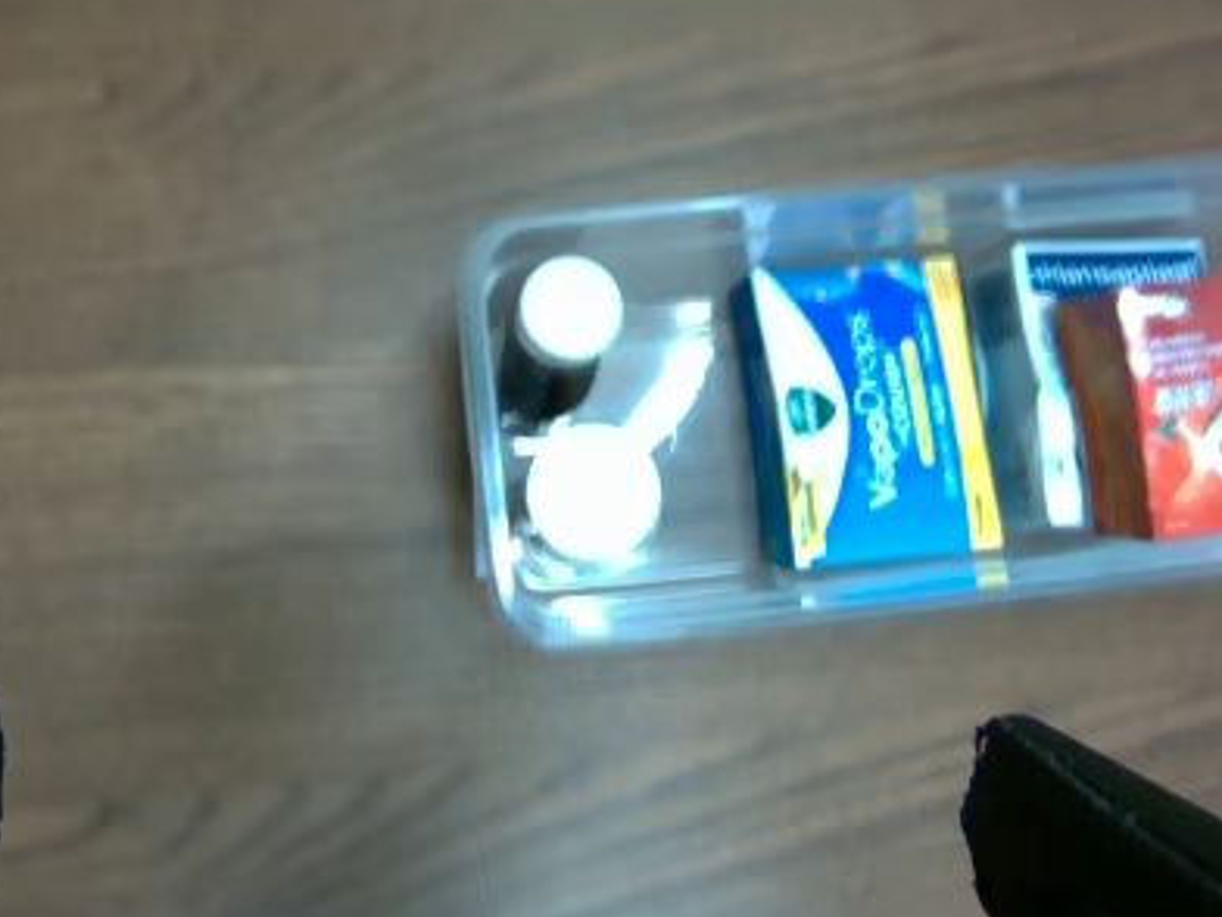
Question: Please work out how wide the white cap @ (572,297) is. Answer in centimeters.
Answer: Approx. 3 cm

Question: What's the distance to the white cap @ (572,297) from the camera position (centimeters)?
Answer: Approx. 29 cm

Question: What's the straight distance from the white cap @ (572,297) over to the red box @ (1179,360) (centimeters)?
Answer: Approx. 22 cm

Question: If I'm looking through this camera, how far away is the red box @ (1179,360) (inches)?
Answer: Approx. 13 in

